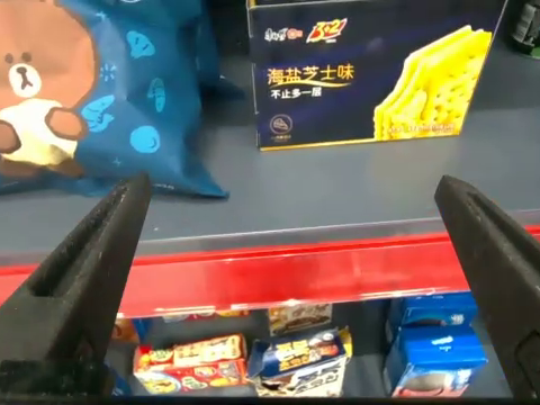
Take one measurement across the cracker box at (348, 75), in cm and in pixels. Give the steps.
Real span ≈ 16.5 cm
Opposite edges: (252, 75), (480, 75)
Apparent span = 480 - 252 = 228 px
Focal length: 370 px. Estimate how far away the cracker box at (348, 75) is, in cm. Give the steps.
Depth = focal length · real span / apparent span = 370 · 16.5 / 228 = 26.8 cm
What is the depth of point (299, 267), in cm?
23.5
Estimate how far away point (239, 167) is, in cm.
28.7
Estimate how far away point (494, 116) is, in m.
0.323
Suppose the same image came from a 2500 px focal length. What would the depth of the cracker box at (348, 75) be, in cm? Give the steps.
Depth = focal length · real span / apparent span = 2500 · 16.5 / 228 = 180.9 cm
